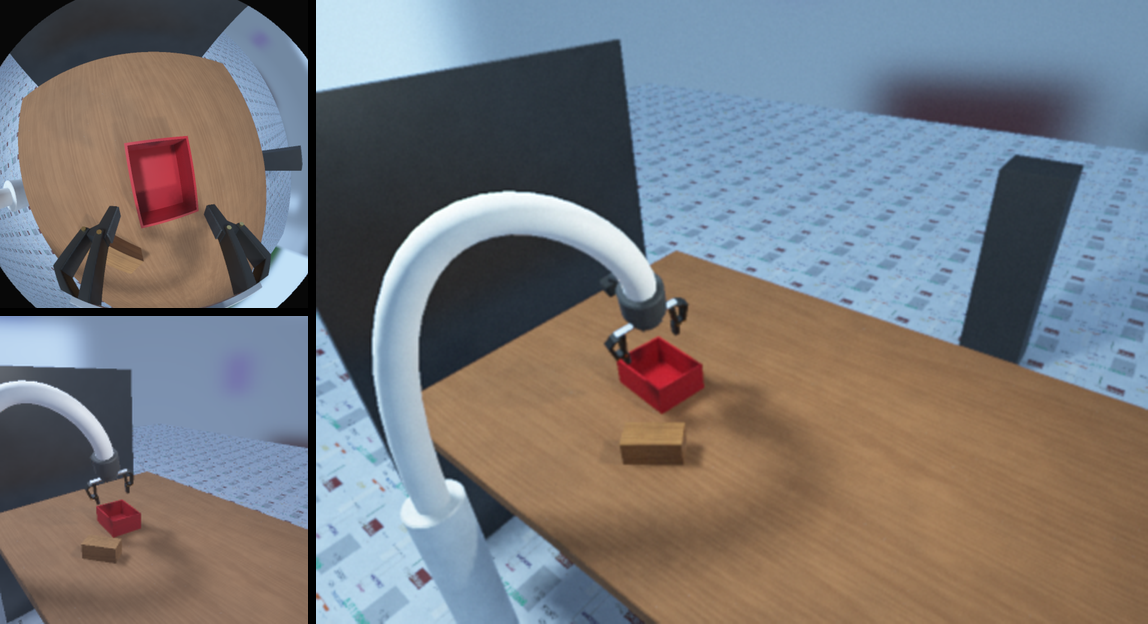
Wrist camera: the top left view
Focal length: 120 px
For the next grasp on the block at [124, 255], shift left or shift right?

Left

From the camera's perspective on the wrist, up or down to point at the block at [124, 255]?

Down

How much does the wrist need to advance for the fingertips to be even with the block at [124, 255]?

1.0 cm

